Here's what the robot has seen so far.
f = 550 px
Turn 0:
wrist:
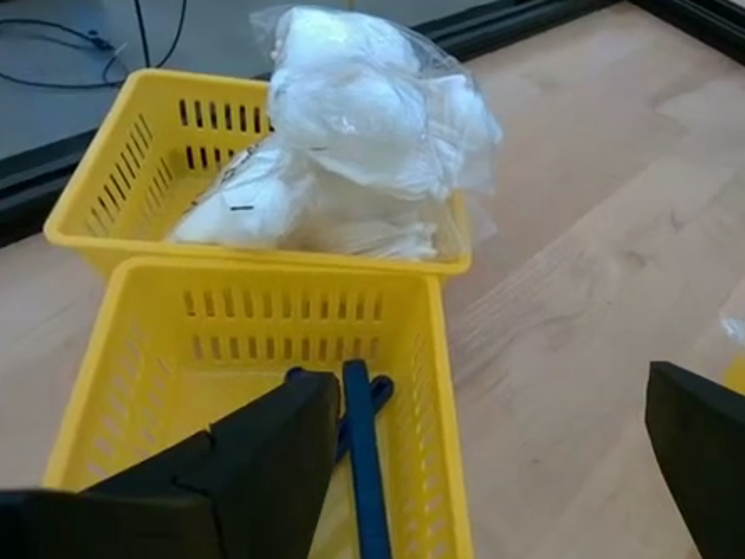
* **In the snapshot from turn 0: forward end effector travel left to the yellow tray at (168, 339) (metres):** 0.090
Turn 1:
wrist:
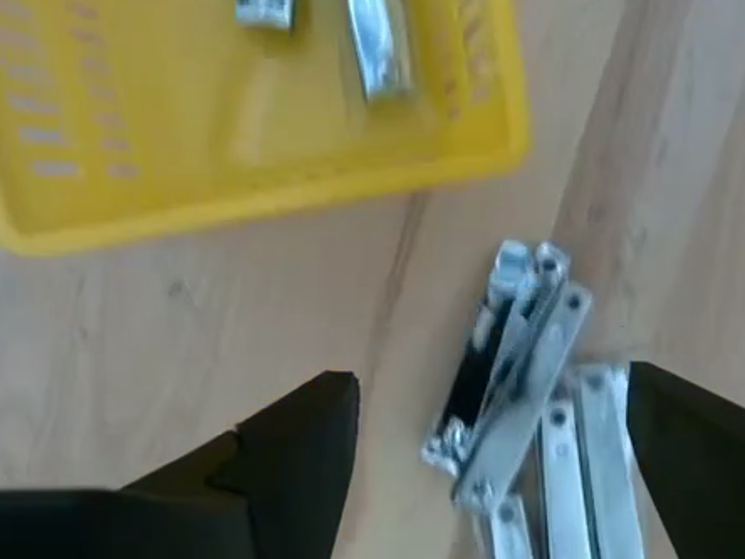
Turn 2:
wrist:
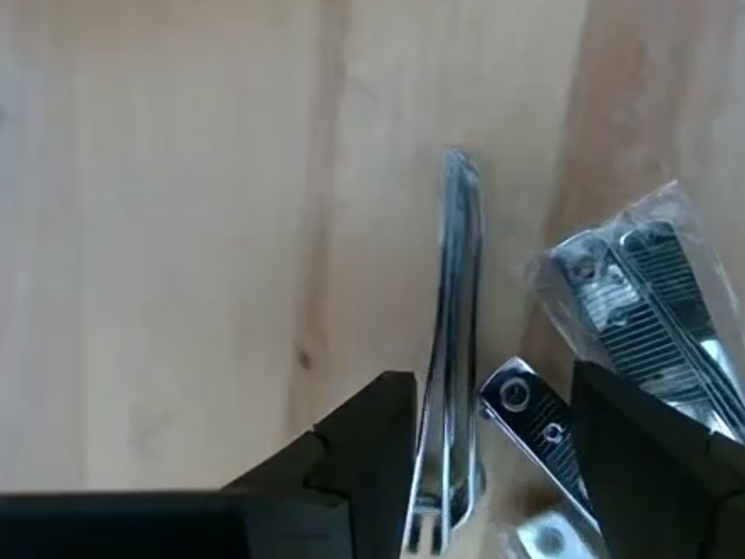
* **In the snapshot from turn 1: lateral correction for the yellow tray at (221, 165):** left
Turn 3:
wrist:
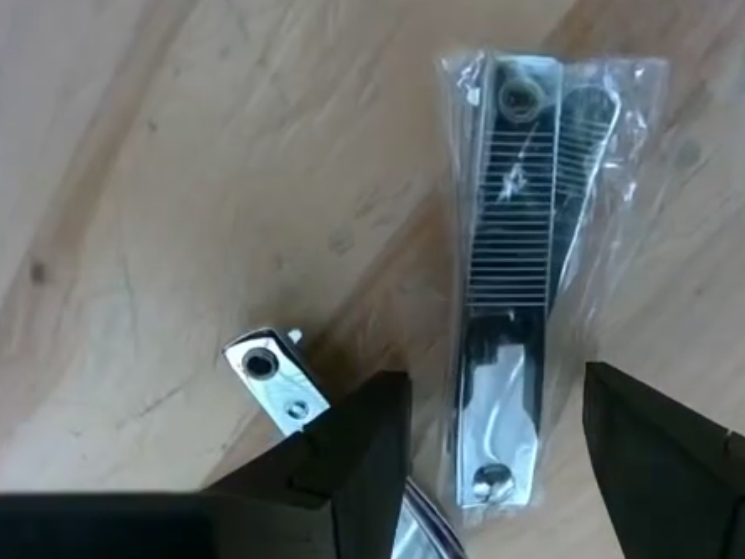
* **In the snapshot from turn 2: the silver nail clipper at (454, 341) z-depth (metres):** 0.109
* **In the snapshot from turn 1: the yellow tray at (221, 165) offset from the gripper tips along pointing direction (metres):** 0.066
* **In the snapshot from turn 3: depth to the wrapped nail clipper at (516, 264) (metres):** 0.087
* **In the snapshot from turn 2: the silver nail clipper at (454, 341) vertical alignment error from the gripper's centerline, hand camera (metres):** 0.008 up
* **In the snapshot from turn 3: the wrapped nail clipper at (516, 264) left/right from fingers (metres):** 0.002 to the right
